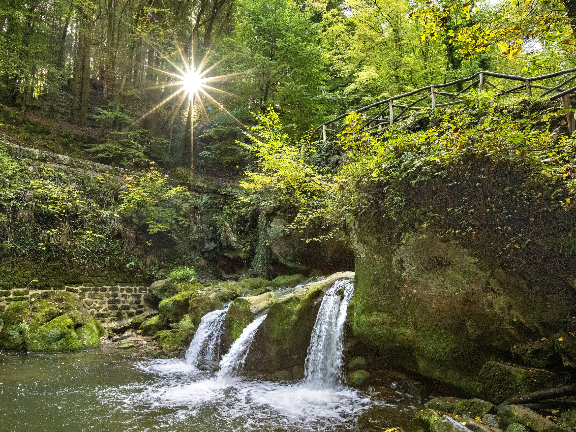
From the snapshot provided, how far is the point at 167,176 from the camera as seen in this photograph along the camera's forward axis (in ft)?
38.8

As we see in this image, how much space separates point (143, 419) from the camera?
3.87m

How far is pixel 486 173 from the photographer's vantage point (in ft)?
13.3

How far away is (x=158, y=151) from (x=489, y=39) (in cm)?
1441

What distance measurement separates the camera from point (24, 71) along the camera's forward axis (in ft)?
41.2

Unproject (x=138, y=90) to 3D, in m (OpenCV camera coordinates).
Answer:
(-7.92, -6.64, 16.09)

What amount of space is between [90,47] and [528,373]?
2095cm

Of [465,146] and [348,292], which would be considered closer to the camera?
[465,146]

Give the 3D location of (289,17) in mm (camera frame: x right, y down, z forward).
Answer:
(44, -8161, 12621)

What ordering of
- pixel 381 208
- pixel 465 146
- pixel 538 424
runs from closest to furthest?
pixel 538 424 < pixel 465 146 < pixel 381 208

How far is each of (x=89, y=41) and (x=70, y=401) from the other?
16957 millimetres

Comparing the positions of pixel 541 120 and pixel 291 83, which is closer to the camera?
pixel 541 120

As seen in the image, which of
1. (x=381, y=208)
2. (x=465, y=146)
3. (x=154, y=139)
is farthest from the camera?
(x=154, y=139)

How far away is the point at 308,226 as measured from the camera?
8842mm

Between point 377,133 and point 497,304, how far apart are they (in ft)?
21.5

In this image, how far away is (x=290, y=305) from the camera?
19.9ft

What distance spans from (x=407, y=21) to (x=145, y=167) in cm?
1295

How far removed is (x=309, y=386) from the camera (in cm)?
522

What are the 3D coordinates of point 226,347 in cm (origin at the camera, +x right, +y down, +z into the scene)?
(-135, 288, 670)

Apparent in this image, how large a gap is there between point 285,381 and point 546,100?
688 centimetres

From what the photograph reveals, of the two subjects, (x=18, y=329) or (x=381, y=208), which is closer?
(x=381, y=208)

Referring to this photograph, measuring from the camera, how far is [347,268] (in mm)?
8818

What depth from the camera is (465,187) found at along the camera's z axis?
4199 millimetres
